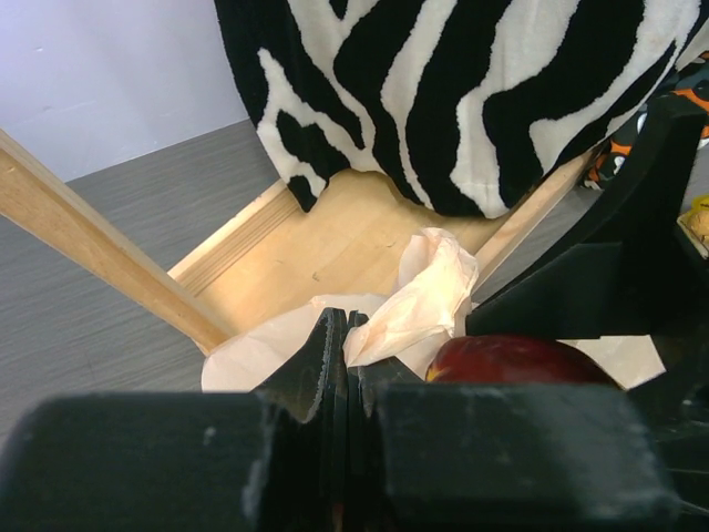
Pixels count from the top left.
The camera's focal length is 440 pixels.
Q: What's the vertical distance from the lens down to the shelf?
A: 0.431 metres.
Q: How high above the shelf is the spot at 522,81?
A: 0.173 metres.
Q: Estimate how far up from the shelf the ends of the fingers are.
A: 0.290 metres.
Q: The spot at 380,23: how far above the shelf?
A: 0.216 metres.
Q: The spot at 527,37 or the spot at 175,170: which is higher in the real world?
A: The spot at 527,37.
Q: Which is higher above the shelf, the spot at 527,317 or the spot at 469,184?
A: The spot at 527,317.
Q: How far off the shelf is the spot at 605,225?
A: 0.286 metres.
